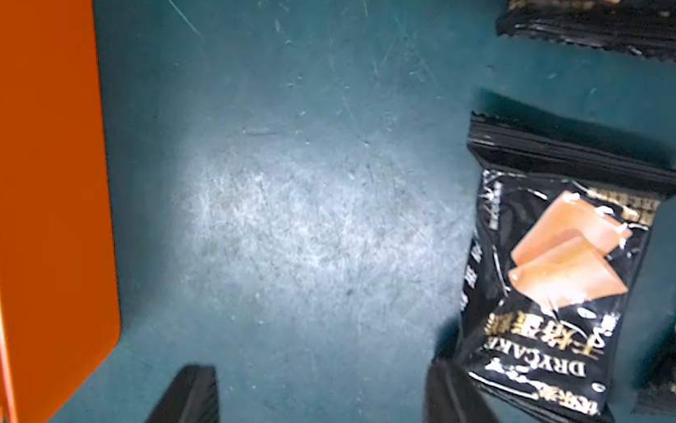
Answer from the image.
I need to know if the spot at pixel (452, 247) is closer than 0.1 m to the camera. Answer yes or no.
No
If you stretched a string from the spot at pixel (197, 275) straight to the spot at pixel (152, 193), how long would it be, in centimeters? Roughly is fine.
3 cm
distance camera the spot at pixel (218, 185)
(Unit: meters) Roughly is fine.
0.20 m
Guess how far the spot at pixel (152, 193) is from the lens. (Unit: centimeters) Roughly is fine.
21 cm
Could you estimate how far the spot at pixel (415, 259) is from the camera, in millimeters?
187 mm
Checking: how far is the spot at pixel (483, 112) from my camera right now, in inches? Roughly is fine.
6 in
